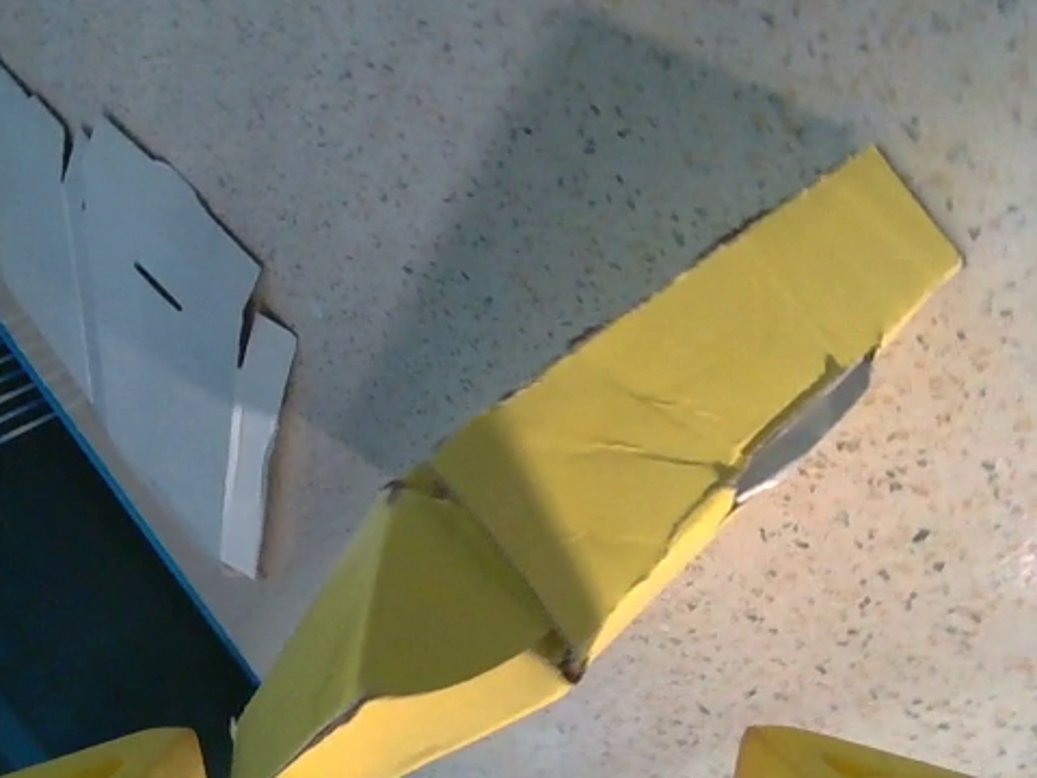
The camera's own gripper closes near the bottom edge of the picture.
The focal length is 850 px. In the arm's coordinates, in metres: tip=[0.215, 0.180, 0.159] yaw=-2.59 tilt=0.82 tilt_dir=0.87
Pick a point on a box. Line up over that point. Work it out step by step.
Box: pixel (681, 418)
Where the gripper would land: (617, 635)
Error right in the picture ≈ -0.013 m, after correcting for the viewing angle (in raw pixels, the point is right of the landing spot)
Error up in the picture ≈ 0.011 m
Picture right, in the arm's axes = (cos(yaw), sin(yaw)) = (cos(-2.59), sin(-2.59)) = (-0.852, -0.524)
Picture up, in the arm's axes = (-sin(yaw), cos(yaw)) = (0.524, -0.852)
Move = error right * picture right + error up * picture up = -0.013 * (-0.852, -0.524) + 0.011 * (0.524, -0.852) = (0.017, -0.003) m
Target = tip + move = (0.215, 0.180) + (0.017, -0.003) = (0.232, 0.177) m
Distance to move = sqrt(0.017^2 + (-0.003)^2) = 0.017 m
Already lined up (within 0.02 m)? 0.017 < 0.02, so yes
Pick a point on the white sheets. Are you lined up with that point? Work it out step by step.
White sheets: pixel (130, 331)
Where the gripper would land: (617, 635)
Error right in the picture ≈ -0.392 m
Error up in the picture ≈ -0.159 m, after correcting for the viewing angle (in raw pixels, the point is above the landing spot)
Picture right, in the arm's axes = (cos(yaw), sin(yaw)) = (cos(-2.59), sin(-2.59)) = (-0.852, -0.524)
Picture up, in the arm's axes = (-sin(yaw), cos(yaw)) = (0.524, -0.852)
Move = error right * picture right + error up * picture up = -0.392 * (-0.852, -0.524) + (-0.159) * (0.524, -0.852) = (0.251, 0.341) m
Target = tip + move = (0.215, 0.180) + (0.251, 0.341) = (0.466, 0.521) m
Distance to move = sqrt(0.251^2 + 0.341^2) = 0.423 m
Lined up (within 0.02 m)? 0.423 >= 0.02, so no
